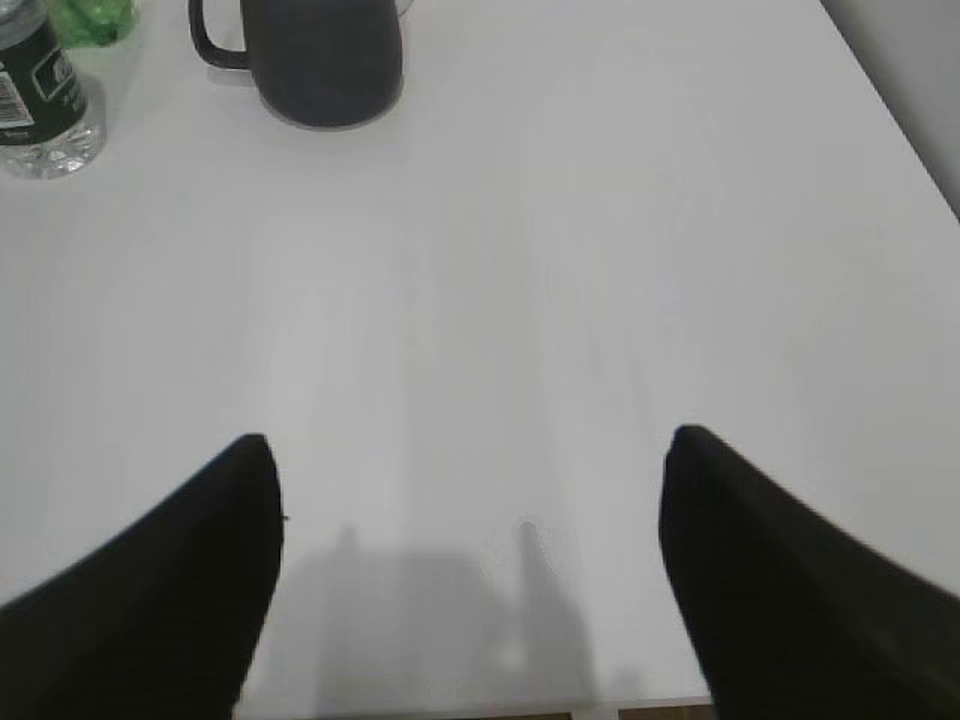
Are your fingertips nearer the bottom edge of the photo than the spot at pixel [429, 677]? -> No.
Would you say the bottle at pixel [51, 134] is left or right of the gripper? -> That's left.
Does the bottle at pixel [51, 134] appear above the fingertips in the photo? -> Yes.
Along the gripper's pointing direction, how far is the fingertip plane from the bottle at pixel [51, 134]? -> About 11 in.
